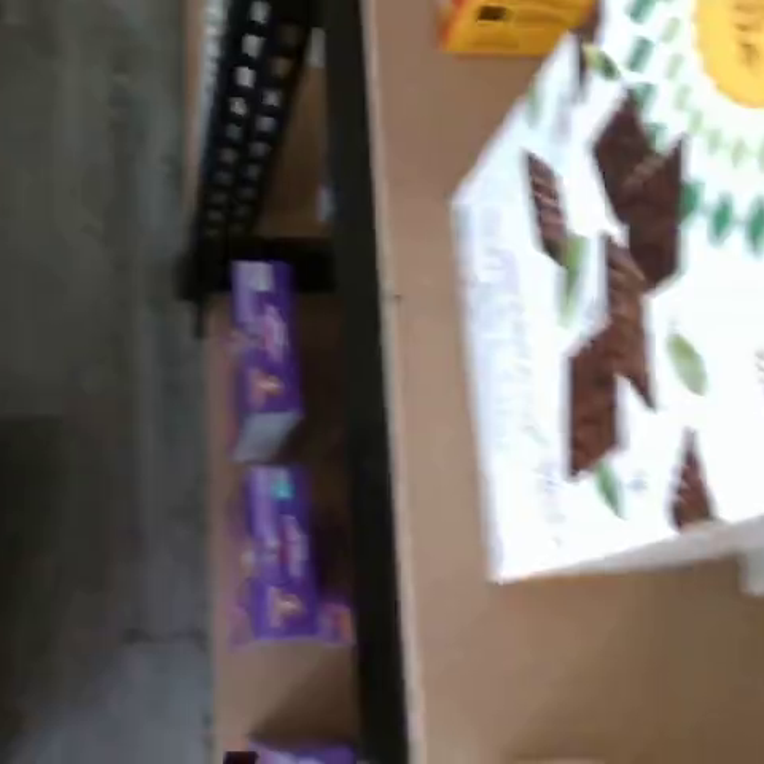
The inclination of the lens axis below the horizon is 66 deg.
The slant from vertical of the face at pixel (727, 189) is 1 deg.
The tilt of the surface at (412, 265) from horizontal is 0 deg.
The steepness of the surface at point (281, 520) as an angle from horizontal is 4 deg.
